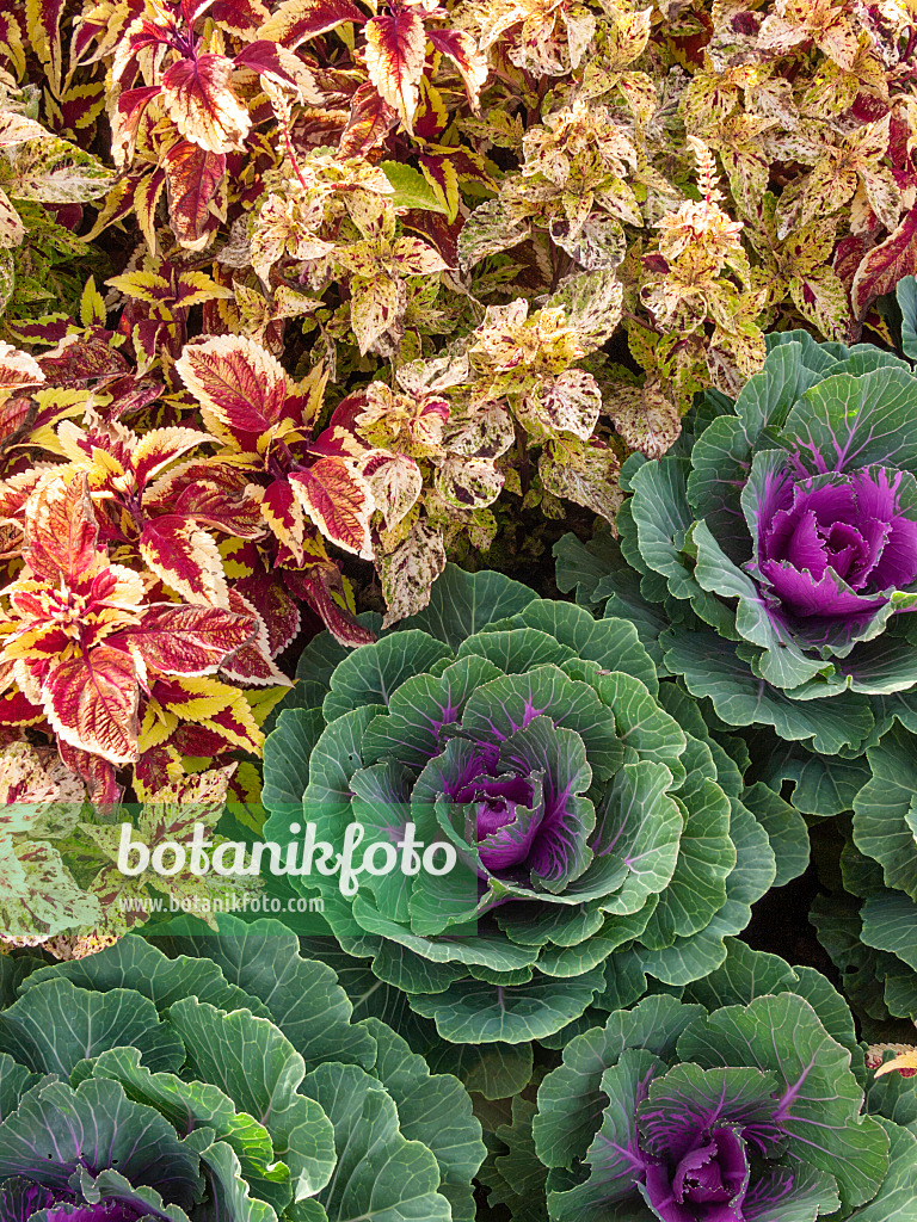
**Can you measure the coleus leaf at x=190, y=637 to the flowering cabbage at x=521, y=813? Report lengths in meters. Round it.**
~0.24 meters

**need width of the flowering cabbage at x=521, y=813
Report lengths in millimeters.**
Somewhere near 320 millimeters.

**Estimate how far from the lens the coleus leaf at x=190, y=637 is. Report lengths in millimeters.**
Close to 925 millimeters.

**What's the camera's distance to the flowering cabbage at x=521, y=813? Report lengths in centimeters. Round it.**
The flowering cabbage at x=521, y=813 sits about 98 centimeters away.

